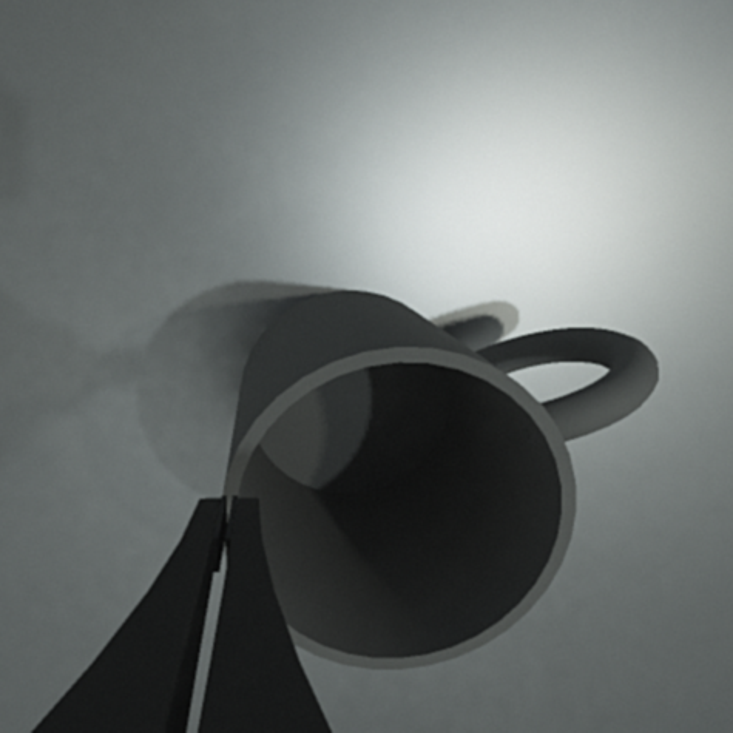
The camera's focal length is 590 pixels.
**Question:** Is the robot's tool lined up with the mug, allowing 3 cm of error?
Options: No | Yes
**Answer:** No

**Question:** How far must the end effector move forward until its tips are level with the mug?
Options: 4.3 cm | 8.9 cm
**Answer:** 8.9 cm

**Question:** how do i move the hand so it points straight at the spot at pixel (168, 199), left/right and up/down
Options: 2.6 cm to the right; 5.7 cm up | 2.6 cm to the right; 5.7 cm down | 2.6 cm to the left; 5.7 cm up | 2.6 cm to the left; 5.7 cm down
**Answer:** 2.6 cm to the left; 5.7 cm up

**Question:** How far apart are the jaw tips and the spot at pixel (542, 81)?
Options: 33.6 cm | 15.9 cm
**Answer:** 15.9 cm

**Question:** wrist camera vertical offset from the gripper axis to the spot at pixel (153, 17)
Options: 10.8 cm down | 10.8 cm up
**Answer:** 10.8 cm up

